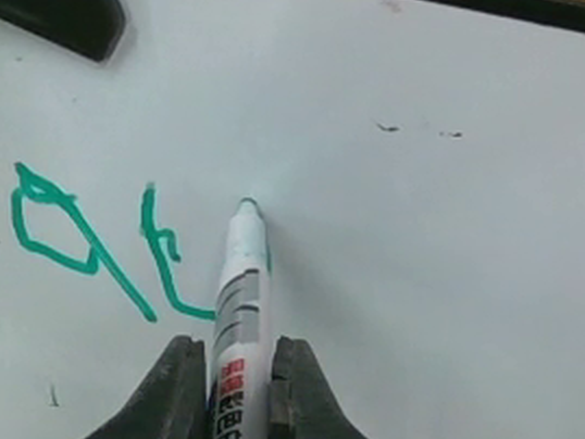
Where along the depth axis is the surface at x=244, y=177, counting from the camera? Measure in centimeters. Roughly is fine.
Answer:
roughly 20 cm
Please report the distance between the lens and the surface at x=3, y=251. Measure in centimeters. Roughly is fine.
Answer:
roughly 23 cm
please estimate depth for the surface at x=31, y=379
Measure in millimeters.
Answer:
roughly 241 mm
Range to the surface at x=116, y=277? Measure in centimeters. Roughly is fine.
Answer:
roughly 22 cm
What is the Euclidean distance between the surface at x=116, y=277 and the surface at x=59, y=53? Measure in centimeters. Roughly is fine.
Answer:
roughly 5 cm
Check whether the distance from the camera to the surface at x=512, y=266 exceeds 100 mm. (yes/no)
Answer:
yes
